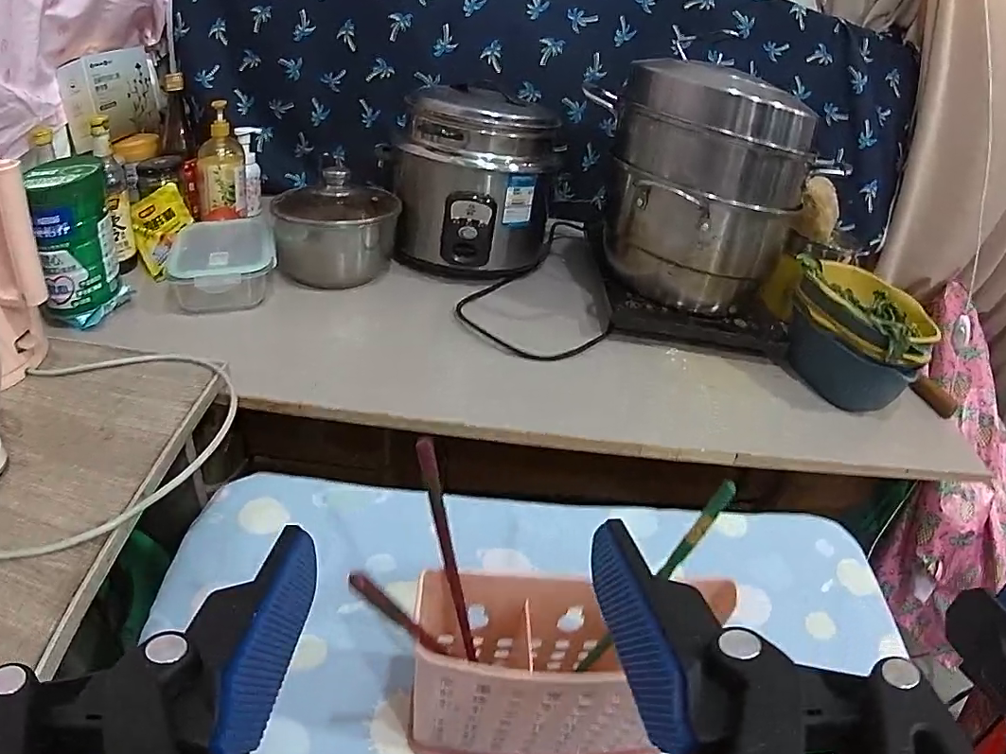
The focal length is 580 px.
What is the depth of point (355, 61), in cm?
93.8
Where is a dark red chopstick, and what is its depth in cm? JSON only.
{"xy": [467, 634], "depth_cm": 31.0}
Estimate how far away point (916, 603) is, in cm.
72.7
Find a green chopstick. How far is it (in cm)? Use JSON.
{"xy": [724, 493], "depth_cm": 29.0}
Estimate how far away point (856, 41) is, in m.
0.755
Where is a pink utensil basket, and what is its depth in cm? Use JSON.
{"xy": [520, 707], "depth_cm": 28.0}
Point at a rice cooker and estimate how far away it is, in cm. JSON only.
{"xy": [477, 156], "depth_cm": 74.5}
